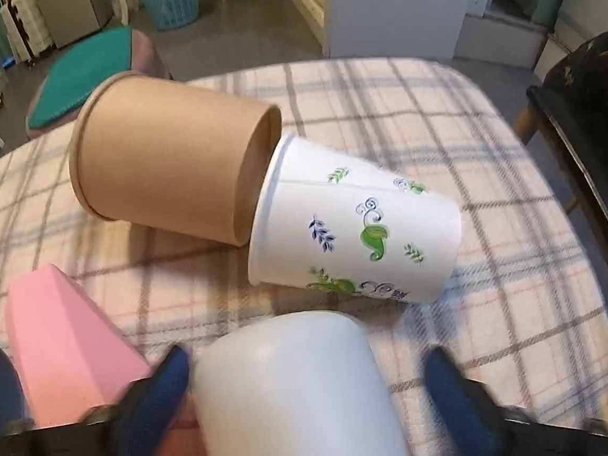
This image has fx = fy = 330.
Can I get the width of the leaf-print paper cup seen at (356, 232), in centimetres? 5.5 centimetres
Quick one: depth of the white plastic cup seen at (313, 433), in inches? 3.2 inches
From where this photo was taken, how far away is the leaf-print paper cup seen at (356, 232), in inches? 4.7 inches
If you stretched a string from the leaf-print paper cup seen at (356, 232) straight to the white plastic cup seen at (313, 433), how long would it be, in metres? 0.072 metres
